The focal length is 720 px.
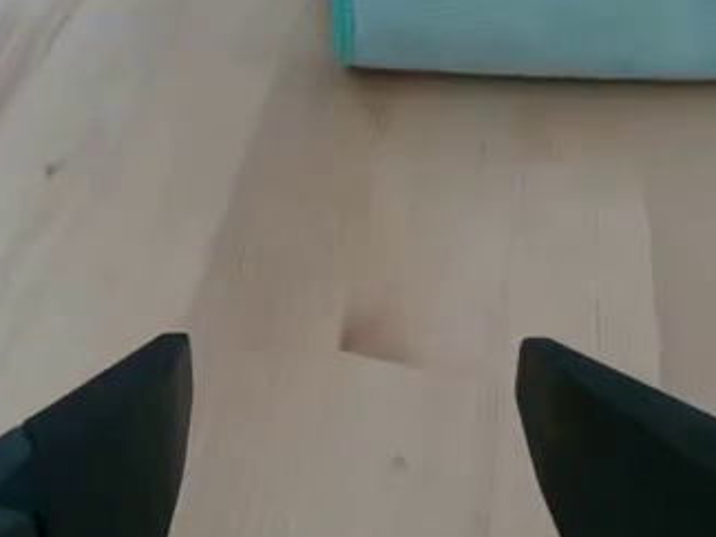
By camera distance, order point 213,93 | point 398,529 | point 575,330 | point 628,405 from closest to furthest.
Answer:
point 628,405, point 398,529, point 575,330, point 213,93

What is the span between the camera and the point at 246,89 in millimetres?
277

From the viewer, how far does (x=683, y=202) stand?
0.866 feet

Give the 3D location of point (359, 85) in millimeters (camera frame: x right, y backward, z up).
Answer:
(0, -285, 73)

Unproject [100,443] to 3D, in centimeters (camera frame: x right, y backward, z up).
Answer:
(-2.5, -6.8, -1.7)

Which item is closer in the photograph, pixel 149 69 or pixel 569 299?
pixel 569 299

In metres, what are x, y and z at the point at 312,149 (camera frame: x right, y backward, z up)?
(-0.017, -0.262, 0.044)

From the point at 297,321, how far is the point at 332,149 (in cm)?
7.5

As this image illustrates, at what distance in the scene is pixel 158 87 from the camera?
0.27 m

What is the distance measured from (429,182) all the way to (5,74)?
172mm

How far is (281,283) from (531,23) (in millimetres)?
137

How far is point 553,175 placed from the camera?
26.5cm

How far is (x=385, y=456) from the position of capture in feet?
0.65

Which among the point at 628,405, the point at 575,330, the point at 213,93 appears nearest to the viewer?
the point at 628,405

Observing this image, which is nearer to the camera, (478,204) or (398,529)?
(398,529)

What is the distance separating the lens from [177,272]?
8.84 inches

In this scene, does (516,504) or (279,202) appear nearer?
(516,504)

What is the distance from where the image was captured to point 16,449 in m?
0.07

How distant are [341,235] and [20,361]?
4.21 inches

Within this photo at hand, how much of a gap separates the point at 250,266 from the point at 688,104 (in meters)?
0.19

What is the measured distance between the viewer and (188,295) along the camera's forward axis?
221mm

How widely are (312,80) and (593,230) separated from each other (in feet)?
0.40

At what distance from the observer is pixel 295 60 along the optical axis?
0.950ft
